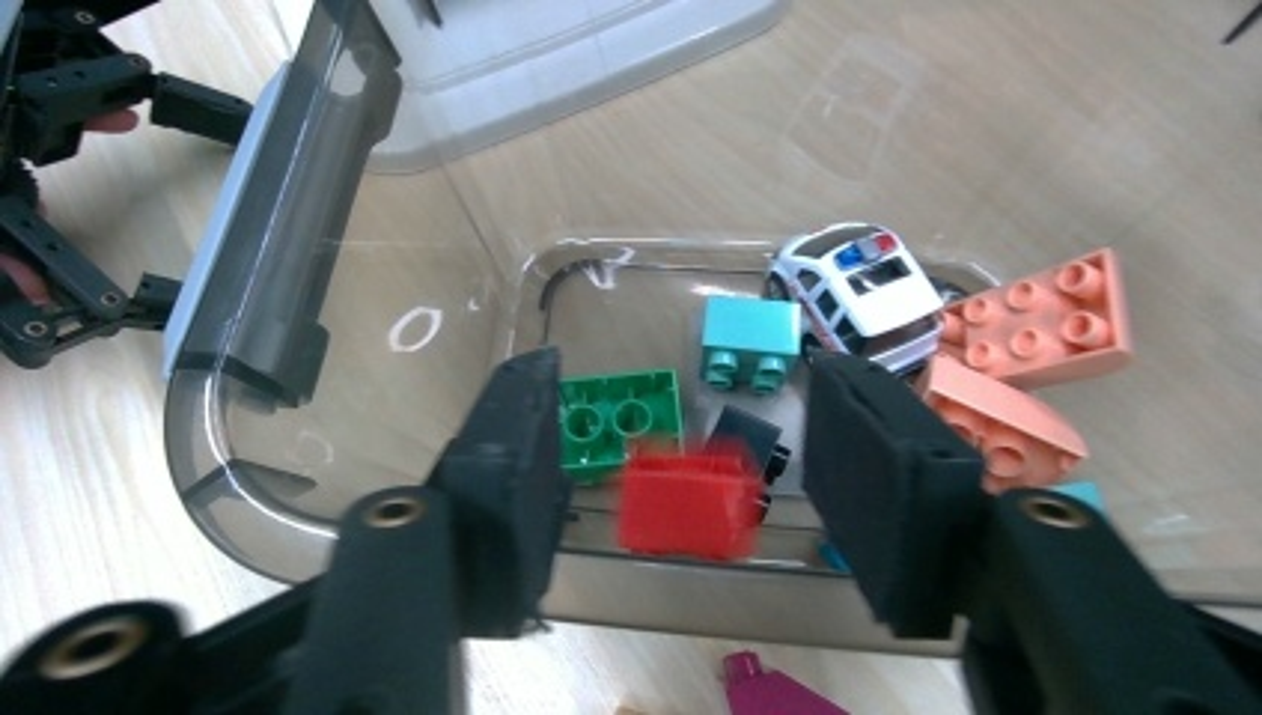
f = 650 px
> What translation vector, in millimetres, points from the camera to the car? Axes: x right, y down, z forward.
(71, -29, 211)
